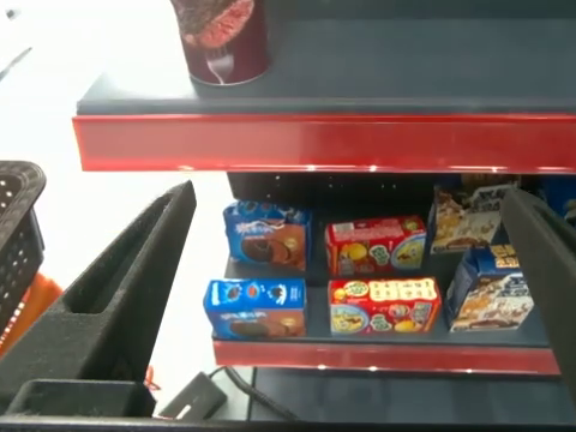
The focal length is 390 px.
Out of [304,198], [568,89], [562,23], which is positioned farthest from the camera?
[304,198]

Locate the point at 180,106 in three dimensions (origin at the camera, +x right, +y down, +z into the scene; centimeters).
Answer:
(-7.8, -8.1, 29.4)

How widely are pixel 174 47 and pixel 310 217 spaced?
34.0 centimetres

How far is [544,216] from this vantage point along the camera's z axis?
10.5cm

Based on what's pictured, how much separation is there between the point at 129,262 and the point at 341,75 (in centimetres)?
25.4

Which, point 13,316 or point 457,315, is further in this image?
point 457,315

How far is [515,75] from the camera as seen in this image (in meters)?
0.288

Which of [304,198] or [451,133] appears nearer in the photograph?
[451,133]

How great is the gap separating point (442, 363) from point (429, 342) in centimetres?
4.2

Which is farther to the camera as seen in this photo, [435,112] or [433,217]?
[433,217]

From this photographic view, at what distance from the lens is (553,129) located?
262mm

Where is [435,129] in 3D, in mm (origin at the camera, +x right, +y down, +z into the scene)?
(105, -62, 272)

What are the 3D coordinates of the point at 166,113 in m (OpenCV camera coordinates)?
(-0.089, -0.076, 0.297)

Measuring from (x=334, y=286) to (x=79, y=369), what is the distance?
49.9cm

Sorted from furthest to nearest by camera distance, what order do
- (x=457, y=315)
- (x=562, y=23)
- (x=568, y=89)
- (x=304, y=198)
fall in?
(x=304, y=198)
(x=457, y=315)
(x=562, y=23)
(x=568, y=89)

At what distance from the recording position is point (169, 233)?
0.364 ft

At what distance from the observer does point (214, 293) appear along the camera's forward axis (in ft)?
1.815

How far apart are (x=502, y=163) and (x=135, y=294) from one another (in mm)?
272

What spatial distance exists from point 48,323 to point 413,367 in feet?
1.930

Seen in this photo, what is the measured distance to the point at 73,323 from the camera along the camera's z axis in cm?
7.9

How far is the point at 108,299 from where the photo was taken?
0.088 meters

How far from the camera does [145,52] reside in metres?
0.351

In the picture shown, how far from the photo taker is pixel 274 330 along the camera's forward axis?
575 millimetres
